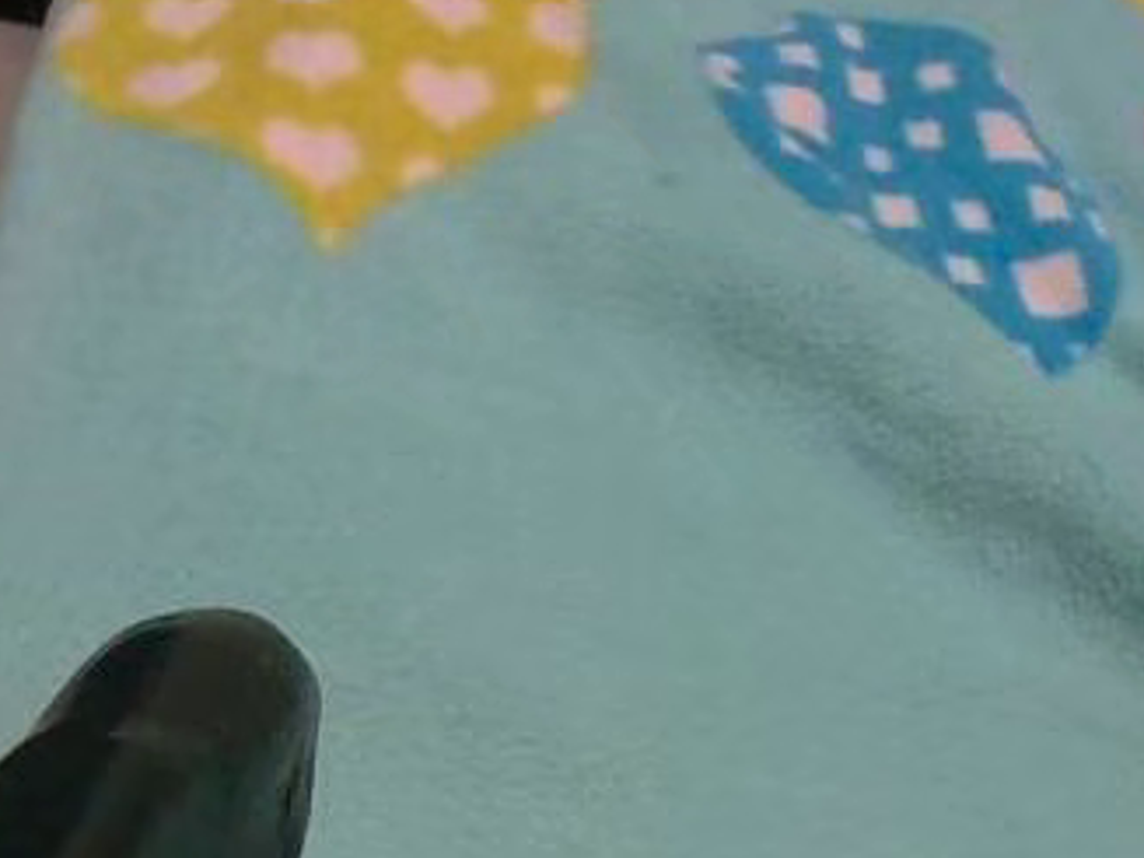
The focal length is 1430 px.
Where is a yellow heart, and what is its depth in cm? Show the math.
Position in the image: (369, 57)
Edge pixels: (79, 97), (587, 44)
Size in the image = sqrt((587 - 79)**2 + (97 - 44)**2) = 511 px
Actual size ~ 12.1 cm
Distance from the camera = focal length * actual size / size in the image = 1430 * 12.1 / 511 = 33.9 cm
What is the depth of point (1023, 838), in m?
0.255
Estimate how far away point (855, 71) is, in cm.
40.6
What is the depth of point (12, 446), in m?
0.249
